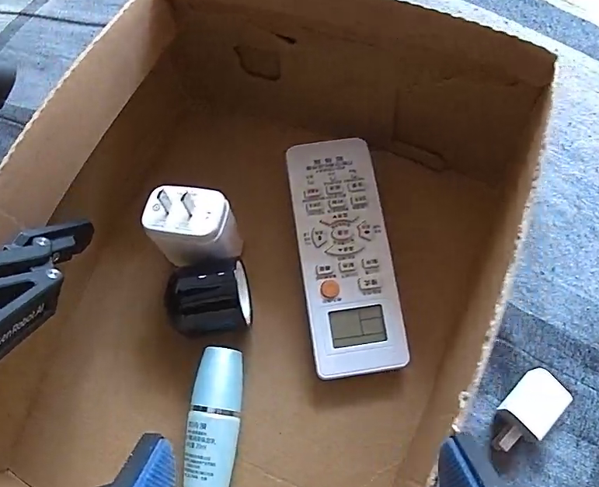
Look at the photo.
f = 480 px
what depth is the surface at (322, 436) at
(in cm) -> roughly 22.9 centimetres
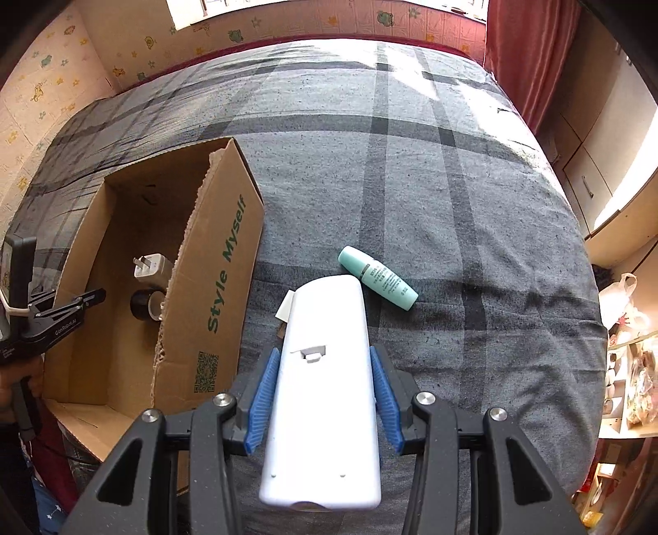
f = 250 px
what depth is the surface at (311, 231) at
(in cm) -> roughly 28.1 centimetres
